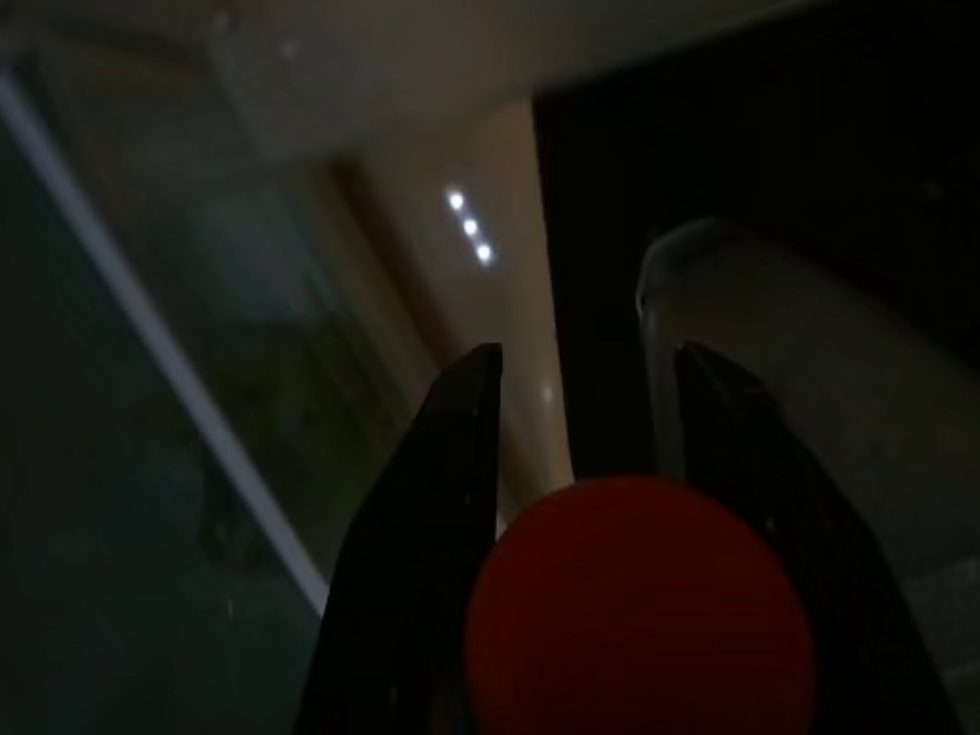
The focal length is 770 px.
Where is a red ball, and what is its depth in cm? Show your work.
Position in the image: (632, 612)
Endpoints: (470, 607), (800, 607)
Span in pixels = 800 - 470 = 330 px
Actual span: about 2.9 cm
Distance from the camera = focal length * actual span / span in pixels = 770 * 2.9 / 330 = 6.8 cm
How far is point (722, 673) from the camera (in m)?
0.061
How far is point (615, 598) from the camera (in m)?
0.066
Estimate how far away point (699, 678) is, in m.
0.061
